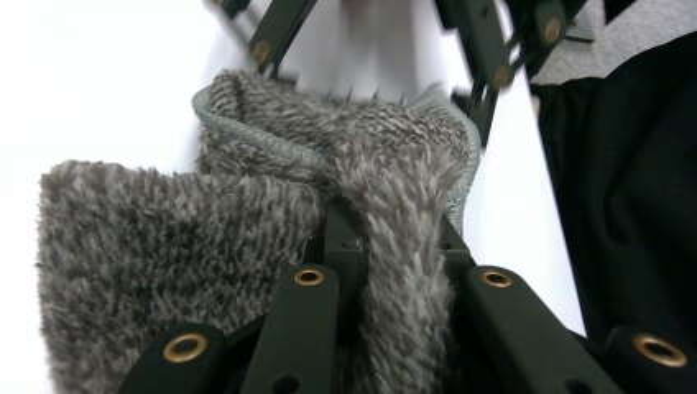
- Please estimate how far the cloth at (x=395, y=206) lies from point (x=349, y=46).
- 0.140 m
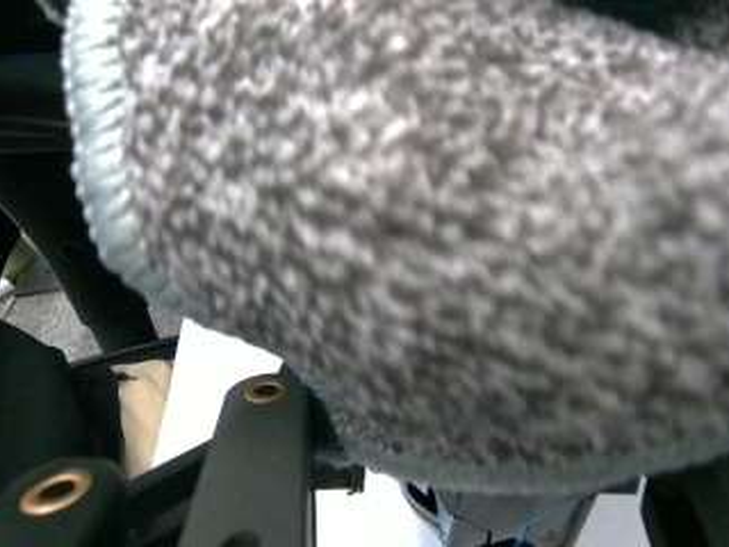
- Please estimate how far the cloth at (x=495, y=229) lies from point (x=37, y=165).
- 0.413 m
